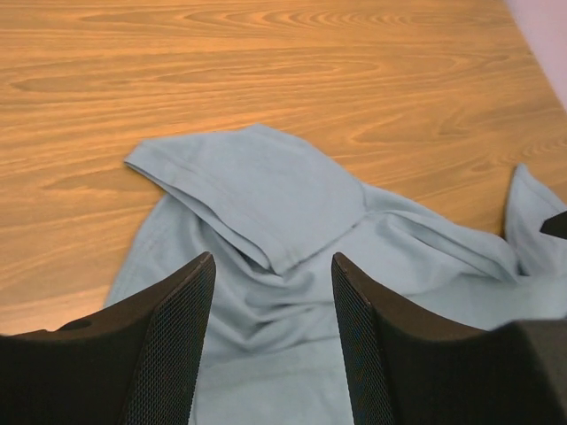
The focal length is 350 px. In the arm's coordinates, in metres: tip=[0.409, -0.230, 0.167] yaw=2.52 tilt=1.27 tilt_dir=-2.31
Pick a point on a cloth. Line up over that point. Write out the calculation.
Cloth: at (254, 198)
Going straight down, the gripper lands at: (214, 303)
Error right in the picture ≈ 0.026 m
Error up in the picture ≈ 0.089 m
Picture right, in the arm's axes = (cos(yaw), sin(yaw)) = (cos(2.52), sin(2.52)) = (-0.813, 0.582)
Picture up, in the arm's axes = (-sin(yaw), cos(yaw)) = (-0.582, -0.813)
Move = error right × picture right + error up × picture up = 0.026 × (-0.813, 0.582) + 0.089 × (-0.582, -0.813) = (-0.073, -0.057) m
New position = tip + move = (0.409, -0.230) + (-0.073, -0.057) = (0.336, -0.287) m
Length of the move = √((-0.073)² + (-0.057)²) = 0.093 m
Lined up to begin with (within 0.02 m)? 0.093 ≥ 0.02, so no
